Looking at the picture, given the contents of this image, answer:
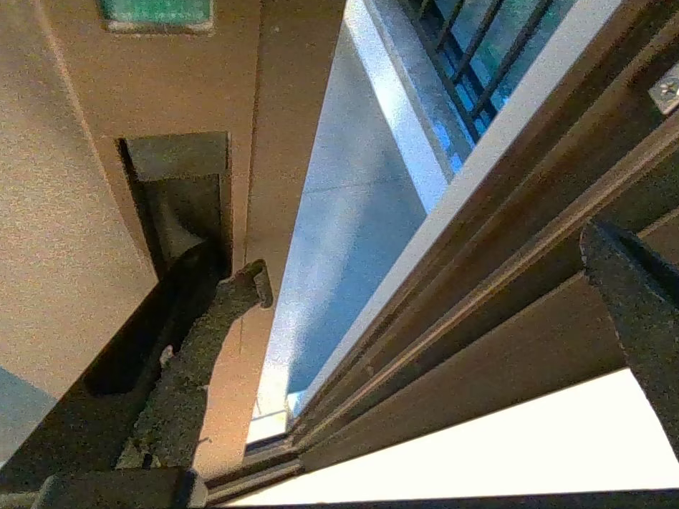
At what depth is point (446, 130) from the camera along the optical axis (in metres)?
1.335

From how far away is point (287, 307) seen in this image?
4.175 ft

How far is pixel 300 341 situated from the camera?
4.075ft

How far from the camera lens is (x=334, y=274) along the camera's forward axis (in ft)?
4.413

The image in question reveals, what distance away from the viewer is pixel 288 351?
1226mm

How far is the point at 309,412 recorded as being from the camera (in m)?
0.825

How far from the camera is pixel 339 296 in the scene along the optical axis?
132.2cm

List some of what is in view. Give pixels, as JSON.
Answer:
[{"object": "stile", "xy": [175, 87]}, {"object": "grooved jamb tracks", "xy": [524, 176]}]
